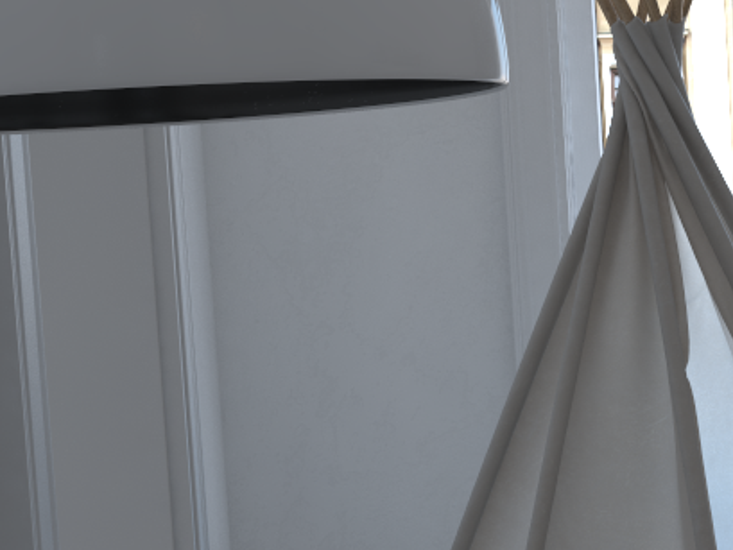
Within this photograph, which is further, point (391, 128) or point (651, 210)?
point (391, 128)

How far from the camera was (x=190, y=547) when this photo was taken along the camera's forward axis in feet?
6.42

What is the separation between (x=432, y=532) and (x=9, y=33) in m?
2.49

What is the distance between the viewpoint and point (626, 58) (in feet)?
6.85

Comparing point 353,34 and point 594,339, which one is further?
point 594,339

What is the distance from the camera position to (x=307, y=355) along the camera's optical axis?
277 centimetres

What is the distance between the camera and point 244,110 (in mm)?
526

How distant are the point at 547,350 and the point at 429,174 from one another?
0.70 m

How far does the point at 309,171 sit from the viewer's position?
2770 mm

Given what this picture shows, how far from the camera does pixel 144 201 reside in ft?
6.41

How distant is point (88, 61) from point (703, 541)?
1596 mm

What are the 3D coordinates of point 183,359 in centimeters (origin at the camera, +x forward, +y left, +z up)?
(198, 22, -10)

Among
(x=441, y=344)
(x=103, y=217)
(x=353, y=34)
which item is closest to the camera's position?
(x=353, y=34)

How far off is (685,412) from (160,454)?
635 mm

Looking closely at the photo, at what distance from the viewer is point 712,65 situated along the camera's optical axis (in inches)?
114

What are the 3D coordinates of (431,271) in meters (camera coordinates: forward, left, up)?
(2.77, -0.11, 0.01)

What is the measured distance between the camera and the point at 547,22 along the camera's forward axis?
2.73m

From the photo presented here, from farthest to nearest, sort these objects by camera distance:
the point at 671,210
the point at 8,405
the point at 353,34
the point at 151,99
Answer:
the point at 671,210 → the point at 8,405 → the point at 151,99 → the point at 353,34

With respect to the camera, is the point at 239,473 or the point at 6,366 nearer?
the point at 6,366

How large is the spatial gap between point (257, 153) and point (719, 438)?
976mm

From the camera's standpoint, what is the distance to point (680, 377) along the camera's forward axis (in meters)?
1.91

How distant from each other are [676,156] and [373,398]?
90cm

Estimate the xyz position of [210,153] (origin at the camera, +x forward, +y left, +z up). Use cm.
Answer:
(277, 26, 20)
